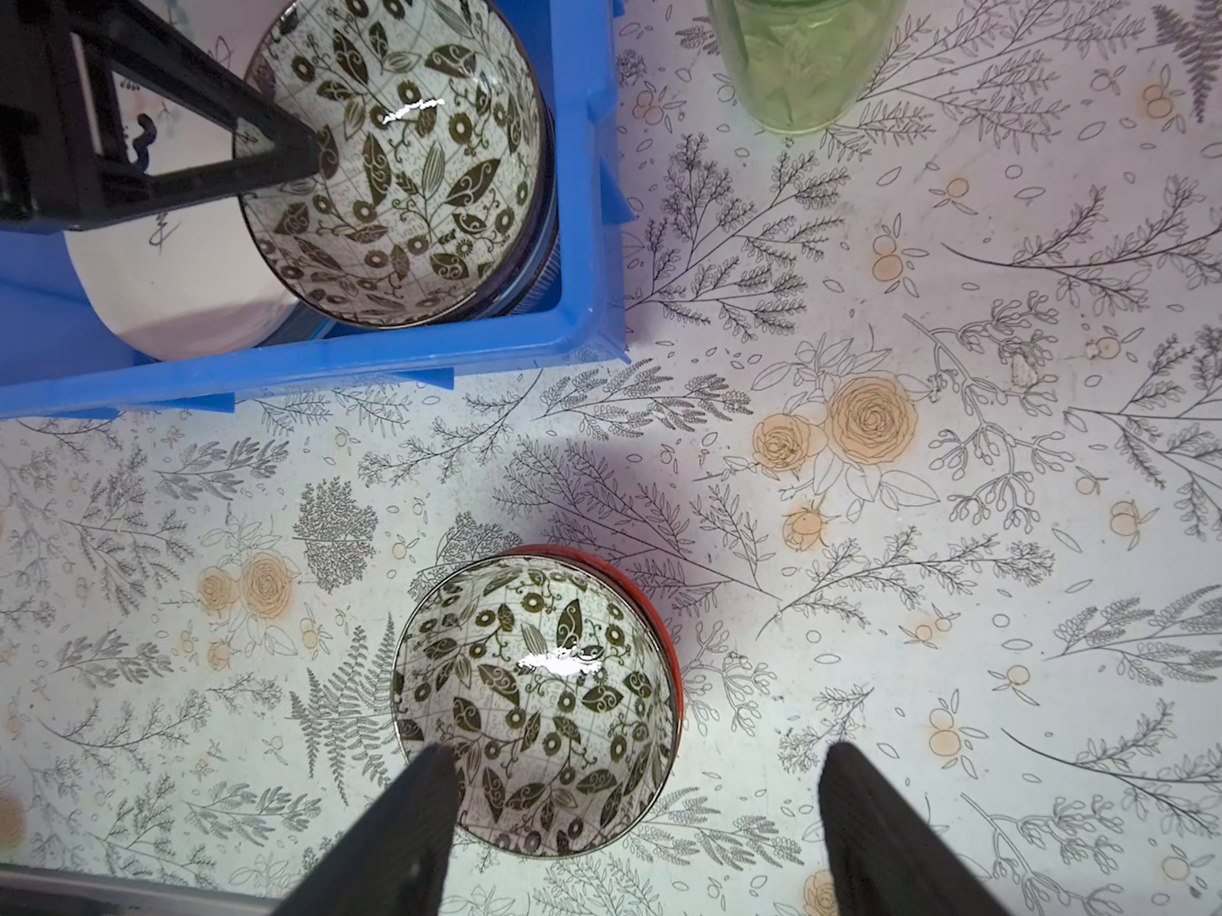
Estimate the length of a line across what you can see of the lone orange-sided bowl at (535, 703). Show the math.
Physical size ≈ 11.8 cm
Opposite edges: (452, 574), (635, 825)
Size in pixels = √((635 − 452)² + (825 − 574)²) = 311 px
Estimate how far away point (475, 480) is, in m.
0.30
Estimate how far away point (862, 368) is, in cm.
25.3
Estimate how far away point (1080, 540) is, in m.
0.23
